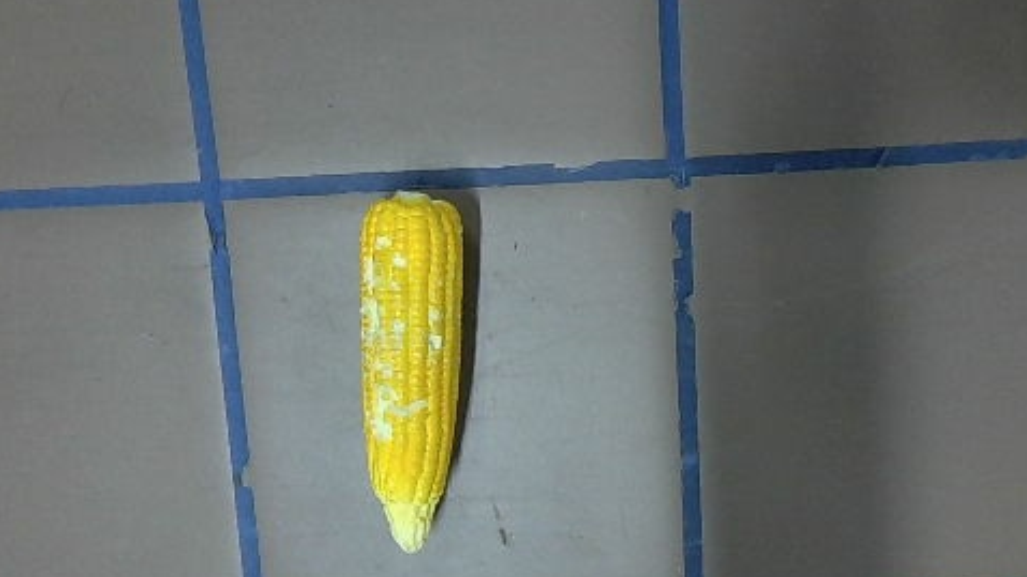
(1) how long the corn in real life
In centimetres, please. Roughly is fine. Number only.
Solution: 18
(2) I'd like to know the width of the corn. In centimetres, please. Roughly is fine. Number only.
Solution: 5
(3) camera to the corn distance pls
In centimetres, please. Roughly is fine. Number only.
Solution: 47
